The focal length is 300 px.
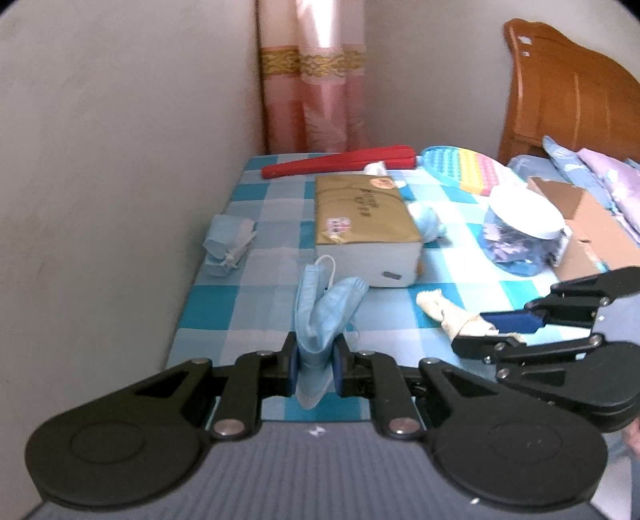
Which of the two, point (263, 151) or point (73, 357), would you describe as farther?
point (263, 151)

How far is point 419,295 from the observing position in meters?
0.258

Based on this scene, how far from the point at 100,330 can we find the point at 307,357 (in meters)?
0.136

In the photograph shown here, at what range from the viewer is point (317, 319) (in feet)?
0.473

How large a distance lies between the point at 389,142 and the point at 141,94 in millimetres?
1173

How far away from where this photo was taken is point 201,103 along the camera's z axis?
29.6 centimetres

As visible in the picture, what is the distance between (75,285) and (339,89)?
578 mm

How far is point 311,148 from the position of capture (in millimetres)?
641

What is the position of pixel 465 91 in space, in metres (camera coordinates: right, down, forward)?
(0.625, -0.751, 0.983)

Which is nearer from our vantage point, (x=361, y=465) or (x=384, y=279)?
(x=361, y=465)

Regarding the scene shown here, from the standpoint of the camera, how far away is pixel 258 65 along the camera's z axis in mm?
557

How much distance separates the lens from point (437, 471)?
0.044m

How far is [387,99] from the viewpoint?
1.050 meters

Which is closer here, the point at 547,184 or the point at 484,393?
the point at 484,393

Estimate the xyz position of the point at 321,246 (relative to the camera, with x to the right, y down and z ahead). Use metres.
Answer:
(0.004, -0.019, 0.255)

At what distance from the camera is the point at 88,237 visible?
0.142m

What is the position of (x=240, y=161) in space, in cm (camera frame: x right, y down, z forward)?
(-13.3, -18.5, 48.1)

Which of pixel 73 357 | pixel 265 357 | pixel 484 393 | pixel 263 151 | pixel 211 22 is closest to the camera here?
pixel 484 393

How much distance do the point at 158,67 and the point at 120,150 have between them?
9.5cm

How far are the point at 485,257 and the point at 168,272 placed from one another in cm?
35.0

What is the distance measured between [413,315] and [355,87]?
583 mm

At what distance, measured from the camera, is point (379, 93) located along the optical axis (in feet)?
3.395

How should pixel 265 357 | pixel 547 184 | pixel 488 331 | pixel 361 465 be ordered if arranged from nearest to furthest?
1. pixel 361 465
2. pixel 265 357
3. pixel 488 331
4. pixel 547 184
